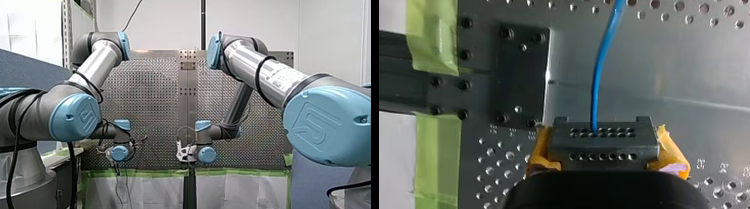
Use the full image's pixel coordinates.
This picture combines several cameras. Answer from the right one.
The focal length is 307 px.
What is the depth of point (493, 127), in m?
0.30
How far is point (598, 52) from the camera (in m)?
0.28
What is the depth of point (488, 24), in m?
0.29
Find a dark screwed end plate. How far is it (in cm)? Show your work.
Pixel: (517, 75)
Opposite edges: (514, 127), (522, 25)
Apparent size = √((522 - 514)² + (127 - 25)²) = 102 px
Physical size ≈ 9.6 cm
Distance from the camera = focal length × physical size / apparent size = 307 × 9.6 / 102 = 28.9 cm
